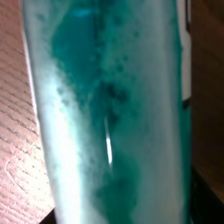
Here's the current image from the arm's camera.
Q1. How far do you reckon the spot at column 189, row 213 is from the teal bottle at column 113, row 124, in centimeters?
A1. 3.3 centimeters

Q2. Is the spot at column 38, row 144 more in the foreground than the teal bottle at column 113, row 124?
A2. Nope

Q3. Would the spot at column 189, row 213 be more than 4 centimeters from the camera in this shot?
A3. Yep

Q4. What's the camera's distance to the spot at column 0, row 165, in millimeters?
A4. 102 millimeters

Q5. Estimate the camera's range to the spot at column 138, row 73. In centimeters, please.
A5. 5.8 centimeters

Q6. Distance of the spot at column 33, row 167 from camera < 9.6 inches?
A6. Yep

